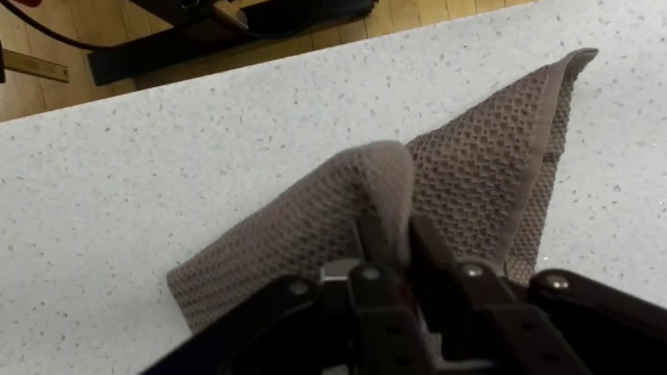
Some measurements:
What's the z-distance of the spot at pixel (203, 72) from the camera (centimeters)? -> ~113.3 cm
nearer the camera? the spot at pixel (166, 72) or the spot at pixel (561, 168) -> the spot at pixel (561, 168)
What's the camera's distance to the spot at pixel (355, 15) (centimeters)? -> ~110.7 cm
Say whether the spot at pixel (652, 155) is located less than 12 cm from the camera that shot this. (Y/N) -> N
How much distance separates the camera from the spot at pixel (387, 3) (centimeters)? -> ~110.4 cm
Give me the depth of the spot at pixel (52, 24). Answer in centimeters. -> ~114.0 cm
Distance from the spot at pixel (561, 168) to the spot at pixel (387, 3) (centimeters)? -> ~90.9 cm
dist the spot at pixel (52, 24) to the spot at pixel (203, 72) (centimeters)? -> ~37.5 cm
